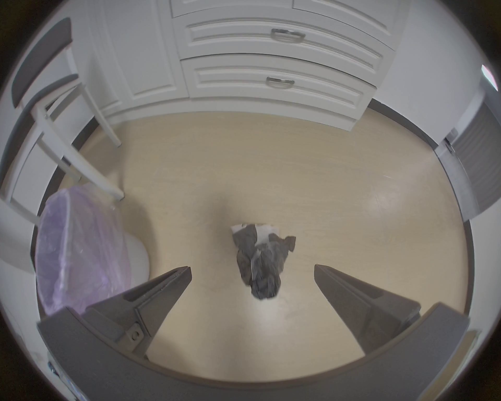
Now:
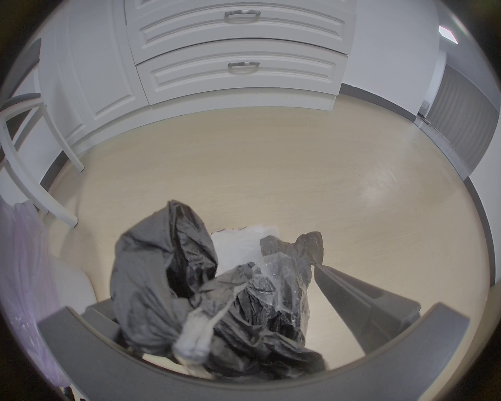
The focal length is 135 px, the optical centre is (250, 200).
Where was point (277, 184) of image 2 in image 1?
[285, 198]
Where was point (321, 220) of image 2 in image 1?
[307, 228]
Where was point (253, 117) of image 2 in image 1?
[280, 130]
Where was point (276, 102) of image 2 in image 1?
[303, 116]
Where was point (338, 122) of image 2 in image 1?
[351, 145]
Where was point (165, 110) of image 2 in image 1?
[203, 104]
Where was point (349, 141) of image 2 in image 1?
[353, 168]
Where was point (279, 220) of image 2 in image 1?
[281, 223]
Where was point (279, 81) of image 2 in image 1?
[308, 99]
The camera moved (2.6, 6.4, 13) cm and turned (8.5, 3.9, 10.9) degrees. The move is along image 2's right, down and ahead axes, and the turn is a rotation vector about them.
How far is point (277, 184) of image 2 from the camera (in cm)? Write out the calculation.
In image 1: (285, 198)
Lens distortion: small
With the camera's turn undone = (285, 198) rotated by (-8.5, -3.9, -10.9) degrees = (276, 212)
Shift in y = 212 - 184 = 28 px
Pixels from centre = 212 - 200 = 12 px
Depth = (focal length × move down - pixels from centre × move ahead) / shift = (135 × 6.4 - 12 × 13) / 28 = (864 - 156) / 28 = 708 / 28 = 25.3 cm
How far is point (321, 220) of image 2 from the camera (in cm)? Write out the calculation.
In image 1: (307, 228)
Lens distortion: too large to triangulate
Depth by eye ≈ 20.9 cm
